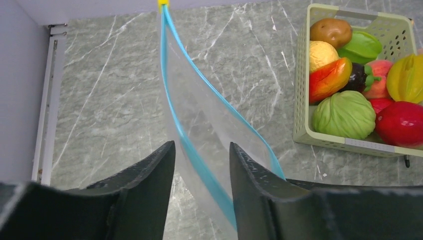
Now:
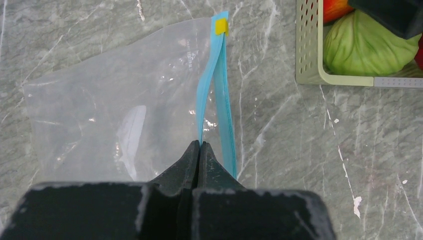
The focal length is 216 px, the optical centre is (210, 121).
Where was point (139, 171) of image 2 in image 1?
hidden
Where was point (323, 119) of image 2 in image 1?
[314, 172]
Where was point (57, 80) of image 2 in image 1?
[122, 114]
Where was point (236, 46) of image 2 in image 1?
[250, 110]
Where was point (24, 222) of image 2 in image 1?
on the gripper
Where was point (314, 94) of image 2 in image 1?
[306, 151]
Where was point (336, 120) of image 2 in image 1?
[325, 174]
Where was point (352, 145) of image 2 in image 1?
hidden
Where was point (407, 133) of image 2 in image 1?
hidden
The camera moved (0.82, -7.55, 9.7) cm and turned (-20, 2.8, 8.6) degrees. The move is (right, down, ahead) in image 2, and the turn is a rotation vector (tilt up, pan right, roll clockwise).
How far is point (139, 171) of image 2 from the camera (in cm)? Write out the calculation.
In image 1: hidden, so can't triangulate
Depth ≈ 31.2 cm
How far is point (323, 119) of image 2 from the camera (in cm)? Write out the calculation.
In image 1: (314, 172)
Lens distortion: small
Without the rotation = (314, 172) rotated by (20, -2.8, -8.6) degrees = (301, 81)
Disparity in y = 81 - 119 = -38 px
Pixels from centre = 81 - 121 = -40 px
Depth = (focal length · move down - pixels from centre · move ahead) / disparity = (216 · (-7.55) - (-40) · 9.7) / (-38) = (-1630.8 - (-388)) / (-38) = -1242.8 / (-38) = 32.7 cm
